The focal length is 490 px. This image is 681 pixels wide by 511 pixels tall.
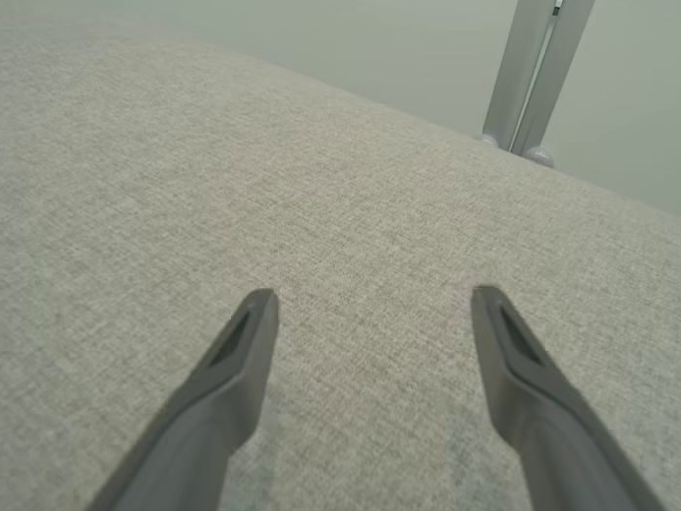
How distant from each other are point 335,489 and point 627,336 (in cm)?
10.8

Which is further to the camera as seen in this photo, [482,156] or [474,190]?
[482,156]

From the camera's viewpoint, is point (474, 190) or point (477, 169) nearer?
point (474, 190)

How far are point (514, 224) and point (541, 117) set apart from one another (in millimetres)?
417

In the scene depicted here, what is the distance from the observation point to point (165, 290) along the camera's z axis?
147mm

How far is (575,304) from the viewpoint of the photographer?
0.16m

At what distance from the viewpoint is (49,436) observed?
0.11 m

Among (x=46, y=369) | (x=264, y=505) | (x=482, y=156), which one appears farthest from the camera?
(x=482, y=156)

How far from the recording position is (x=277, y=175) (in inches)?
8.12

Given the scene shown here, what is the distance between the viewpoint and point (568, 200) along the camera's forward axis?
230 millimetres

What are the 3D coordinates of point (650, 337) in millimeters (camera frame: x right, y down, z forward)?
(101, 27, 153)

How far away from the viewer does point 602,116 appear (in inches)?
20.32

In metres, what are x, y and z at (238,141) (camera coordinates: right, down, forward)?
(-0.046, -0.052, 0.227)

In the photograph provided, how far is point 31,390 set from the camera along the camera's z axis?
118mm

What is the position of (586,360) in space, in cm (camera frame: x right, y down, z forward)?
(7.4, 3.1, 14.1)

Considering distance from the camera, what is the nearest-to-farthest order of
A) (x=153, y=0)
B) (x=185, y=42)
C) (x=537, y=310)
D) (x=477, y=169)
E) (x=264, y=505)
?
(x=264, y=505) < (x=537, y=310) < (x=477, y=169) < (x=185, y=42) < (x=153, y=0)

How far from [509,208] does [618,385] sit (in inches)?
3.74

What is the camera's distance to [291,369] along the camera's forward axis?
12.8 centimetres

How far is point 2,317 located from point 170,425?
90mm

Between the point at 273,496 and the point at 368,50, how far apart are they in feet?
2.04

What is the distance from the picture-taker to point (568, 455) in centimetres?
6.7

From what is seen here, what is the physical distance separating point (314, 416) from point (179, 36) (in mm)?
350

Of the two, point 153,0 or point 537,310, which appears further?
point 153,0
